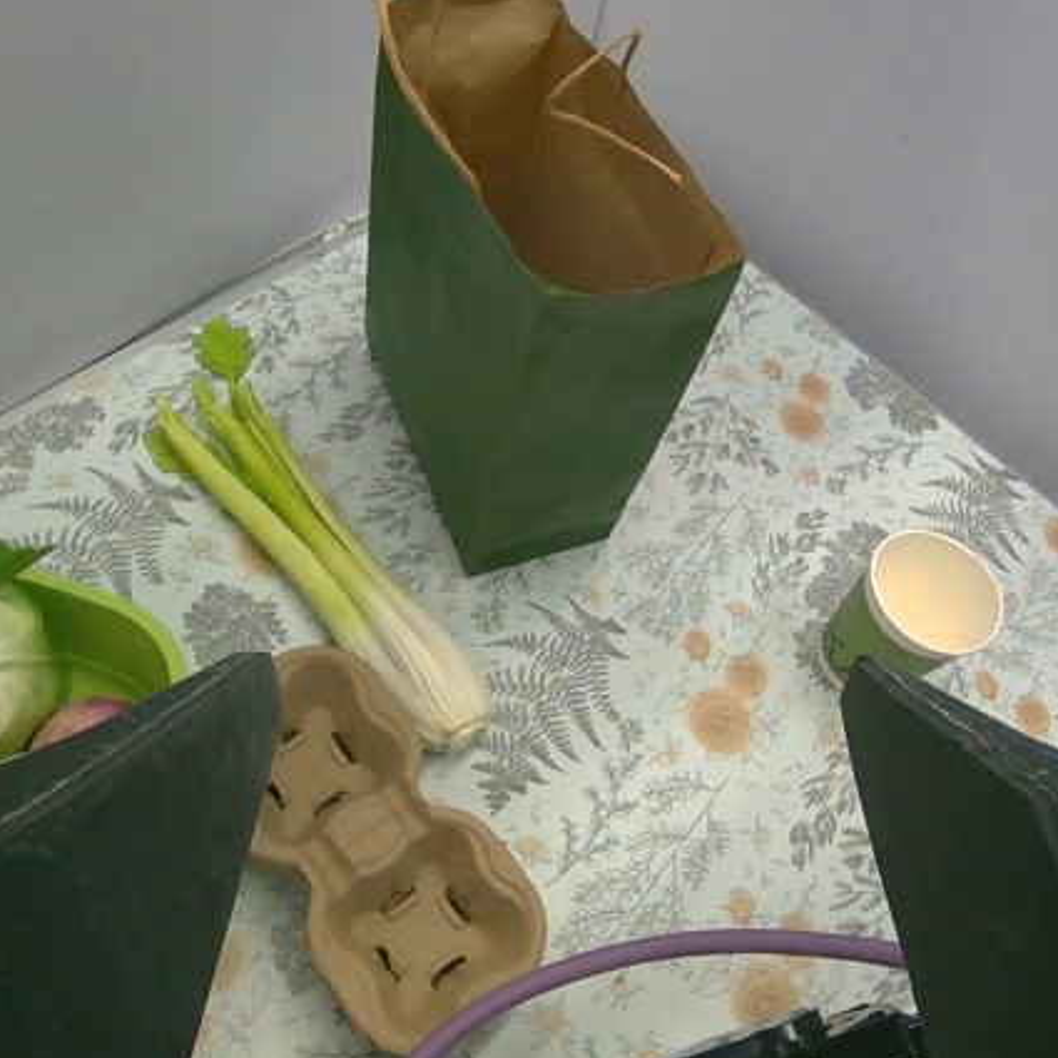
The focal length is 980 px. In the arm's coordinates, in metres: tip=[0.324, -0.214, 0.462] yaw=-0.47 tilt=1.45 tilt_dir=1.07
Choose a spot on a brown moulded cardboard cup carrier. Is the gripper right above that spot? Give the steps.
Brown moulded cardboard cup carrier: pixel (426, 914)
Going straight down, the gripper lands at: (387, 1019)
Error right in the picture ≈ 0.018 m
Error up in the picture ≈ 0.057 m
Picture right, in the arm's axes = (cos(yaw), sin(yaw)) = (cos(-0.47), sin(-0.47)) = (0.892, -0.453)
Picture up, in the arm's axes = (-sin(yaw), cos(yaw)) = (0.453, 0.892)
Move = error right × picture right + error up × picture up = 0.018 × (0.892, -0.453) + 0.057 × (0.453, 0.892) = (0.042, 0.043) m
New position = tip + move = (0.324, -0.214) + (0.042, 0.043) = (0.366, -0.171) m
Distance to move = √(0.042² + 0.043²) = 0.060 m
Lined up (within 0.02 m)? 0.060 ≥ 0.02, so no
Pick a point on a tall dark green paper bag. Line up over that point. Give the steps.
Tall dark green paper bag: pixel (516, 292)
Going straight down, the gripper lands at: (387, 1019)
Error right in the picture ≈ 0.017 m
Error up in the picture ≈ 0.283 m
Picture right, in the arm's axes = (cos(yaw), sin(yaw)) = (cos(-0.47), sin(-0.47)) = (0.892, -0.453)
Picture up, in the arm's axes = (-sin(yaw), cos(yaw)) = (0.453, 0.892)
Move = error right × picture right + error up × picture up = 0.017 × (0.892, -0.453) + 0.283 × (0.453, 0.892) = (0.143, 0.245) m
New position = tip + move = (0.324, -0.214) + (0.143, 0.245) = (0.467, 0.031) m
Distance to move = √(0.143² + 0.245²) = 0.284 m
Already lined up (within 0.02 m)? 0.284 ≥ 0.02, so no
